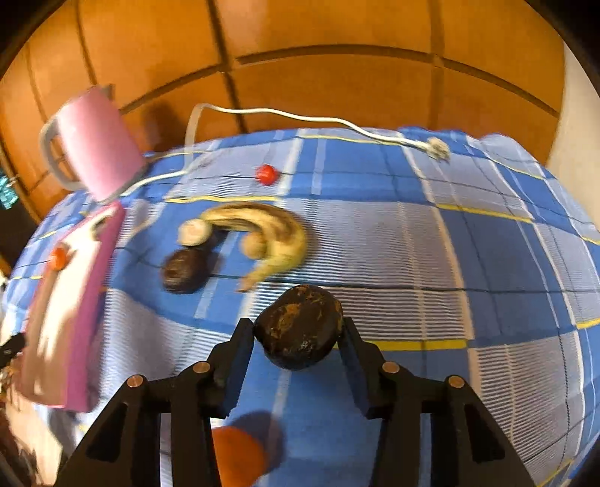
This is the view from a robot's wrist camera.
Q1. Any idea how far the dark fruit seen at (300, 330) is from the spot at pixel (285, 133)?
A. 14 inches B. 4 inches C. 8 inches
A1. A

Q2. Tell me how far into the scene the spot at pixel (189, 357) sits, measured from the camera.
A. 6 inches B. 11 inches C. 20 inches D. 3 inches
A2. A

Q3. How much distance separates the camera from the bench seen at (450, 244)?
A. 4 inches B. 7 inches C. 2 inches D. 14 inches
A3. B

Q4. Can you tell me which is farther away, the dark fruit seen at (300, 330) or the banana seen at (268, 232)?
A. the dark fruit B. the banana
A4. B

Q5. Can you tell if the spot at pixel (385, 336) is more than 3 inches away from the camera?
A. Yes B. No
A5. A

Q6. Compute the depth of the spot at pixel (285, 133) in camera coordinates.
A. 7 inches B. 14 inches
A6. B

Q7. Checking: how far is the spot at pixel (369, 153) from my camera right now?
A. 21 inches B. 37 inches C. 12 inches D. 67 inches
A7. C

